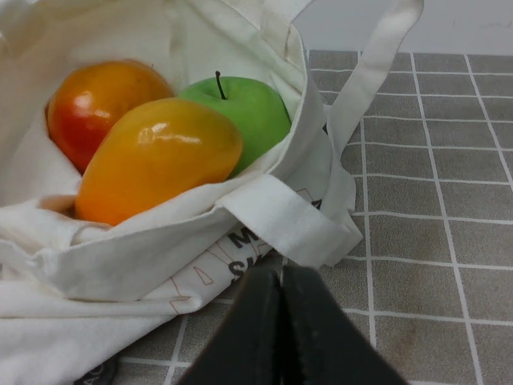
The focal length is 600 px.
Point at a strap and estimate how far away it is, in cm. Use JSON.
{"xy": [288, 223], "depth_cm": 26.2}
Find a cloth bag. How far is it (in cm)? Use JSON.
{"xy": [92, 283], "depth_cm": 28.3}
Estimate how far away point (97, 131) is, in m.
0.362
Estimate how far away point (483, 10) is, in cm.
54.7
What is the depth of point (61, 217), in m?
0.285
